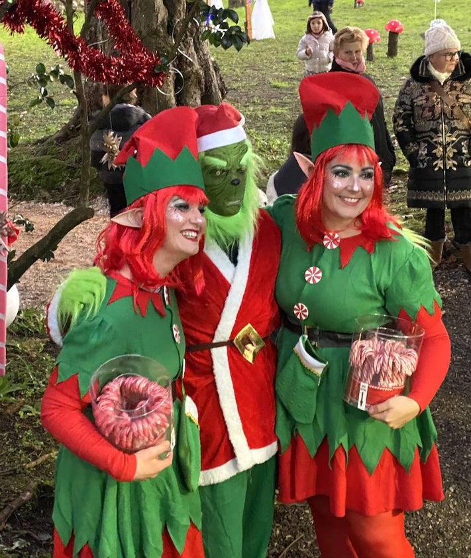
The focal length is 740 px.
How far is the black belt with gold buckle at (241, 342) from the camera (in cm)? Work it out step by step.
Edges: (188, 346), (256, 358)
True size ≈ 20.1 cm
Size in the image = √((256 − 188)² + (358 − 346)²) = 69 px
Distance from the camera = focal length × true size / size in the image = 740 × 20.1 / 69 = 215.6 cm
